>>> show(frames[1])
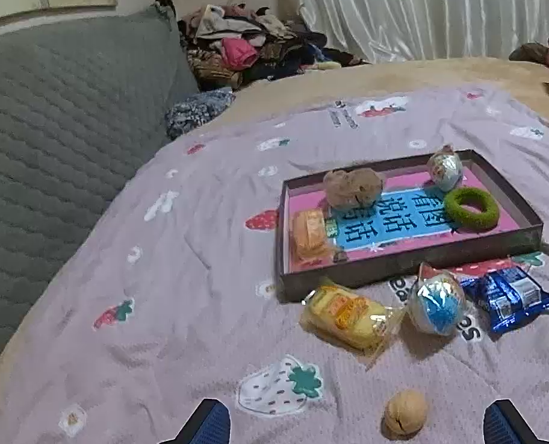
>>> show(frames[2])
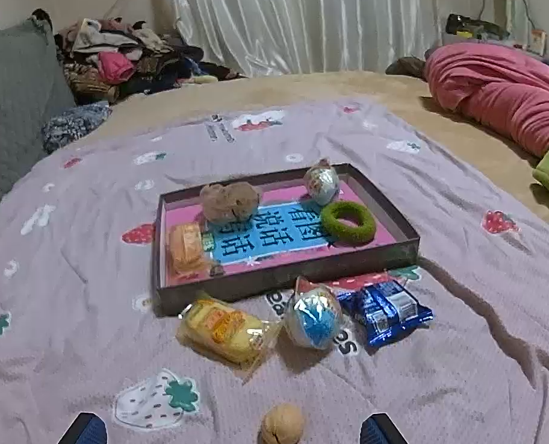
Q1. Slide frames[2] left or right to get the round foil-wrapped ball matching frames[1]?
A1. Right

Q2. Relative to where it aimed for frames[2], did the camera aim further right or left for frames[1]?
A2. Left

